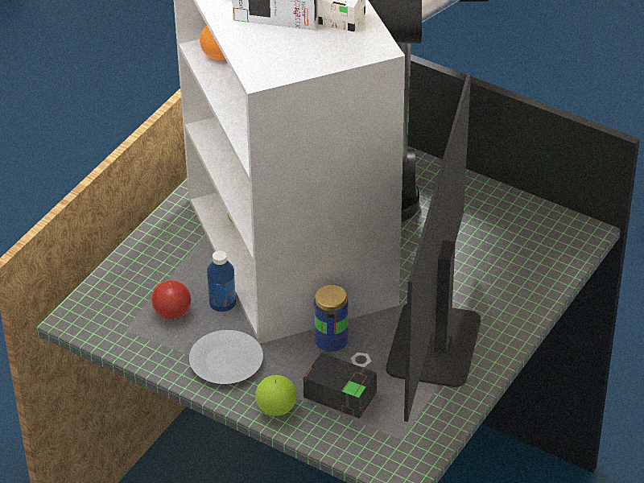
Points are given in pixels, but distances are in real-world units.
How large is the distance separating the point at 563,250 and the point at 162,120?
3.124 feet

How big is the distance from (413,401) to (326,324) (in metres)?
0.29

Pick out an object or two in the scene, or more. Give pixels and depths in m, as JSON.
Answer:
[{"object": "bottle", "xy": [220, 282], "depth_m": 4.151}, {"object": "box", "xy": [340, 385], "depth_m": 3.970}]

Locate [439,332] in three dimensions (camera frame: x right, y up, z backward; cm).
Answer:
(24.2, -18.7, -406.2)

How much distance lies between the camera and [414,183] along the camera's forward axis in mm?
4344

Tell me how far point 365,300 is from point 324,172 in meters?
0.40

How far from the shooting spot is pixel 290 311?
13.477ft

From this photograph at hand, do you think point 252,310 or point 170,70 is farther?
point 170,70

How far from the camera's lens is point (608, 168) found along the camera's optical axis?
4.30 metres

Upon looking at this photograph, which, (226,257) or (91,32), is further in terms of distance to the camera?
(91,32)

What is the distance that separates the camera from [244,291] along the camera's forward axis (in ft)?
13.90

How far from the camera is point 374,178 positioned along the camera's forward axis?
394.1 centimetres

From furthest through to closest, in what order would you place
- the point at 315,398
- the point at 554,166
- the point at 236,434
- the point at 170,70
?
the point at 170,70
the point at 236,434
the point at 554,166
the point at 315,398

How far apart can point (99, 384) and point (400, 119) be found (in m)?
1.21

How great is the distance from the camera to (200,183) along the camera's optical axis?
4431 mm

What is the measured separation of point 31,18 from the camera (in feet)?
20.88

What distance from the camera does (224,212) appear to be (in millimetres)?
4421

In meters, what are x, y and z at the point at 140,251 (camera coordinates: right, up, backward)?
(-0.402, -0.022, -4.350)
